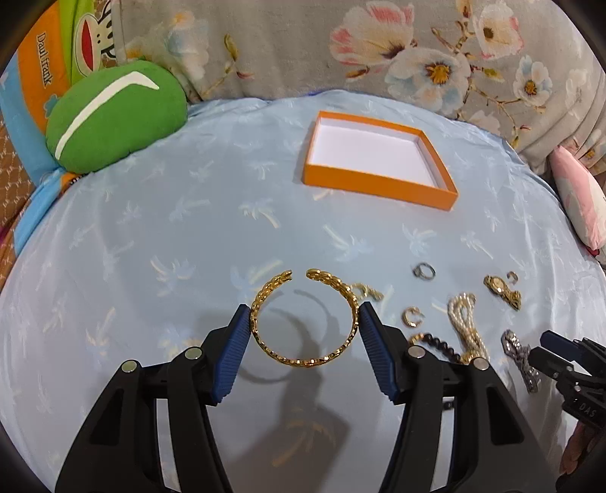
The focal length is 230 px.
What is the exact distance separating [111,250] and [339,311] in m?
0.246

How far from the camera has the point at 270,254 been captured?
0.684 ft

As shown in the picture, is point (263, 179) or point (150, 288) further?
point (263, 179)

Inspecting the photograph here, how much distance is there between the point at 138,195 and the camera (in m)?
0.258

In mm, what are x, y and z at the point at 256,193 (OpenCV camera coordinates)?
(-56, -63, 269)

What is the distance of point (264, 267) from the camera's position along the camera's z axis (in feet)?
0.650

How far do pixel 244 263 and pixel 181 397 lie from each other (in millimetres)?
152

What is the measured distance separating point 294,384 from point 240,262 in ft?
0.366

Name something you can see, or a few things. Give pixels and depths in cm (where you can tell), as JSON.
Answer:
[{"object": "black bead bracelet", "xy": [439, 346]}, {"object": "shallow orange box", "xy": [375, 186], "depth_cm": 26.7}, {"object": "blue palm-print bedspread", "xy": [152, 246], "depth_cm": 20.4}, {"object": "open gold chain-link bangle", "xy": [303, 320]}]

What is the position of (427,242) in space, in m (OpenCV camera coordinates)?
(0.137, -0.004, 0.231)

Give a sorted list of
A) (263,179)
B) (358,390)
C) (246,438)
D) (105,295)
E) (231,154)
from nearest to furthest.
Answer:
1. (246,438)
2. (358,390)
3. (105,295)
4. (263,179)
5. (231,154)

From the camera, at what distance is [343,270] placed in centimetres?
20.1

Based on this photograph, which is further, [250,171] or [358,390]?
[250,171]

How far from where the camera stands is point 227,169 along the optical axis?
0.995ft

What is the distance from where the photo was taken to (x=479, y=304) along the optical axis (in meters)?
0.179

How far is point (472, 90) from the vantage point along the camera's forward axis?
14.53 inches

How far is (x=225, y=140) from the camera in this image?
0.357 metres

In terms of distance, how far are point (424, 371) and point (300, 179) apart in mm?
267
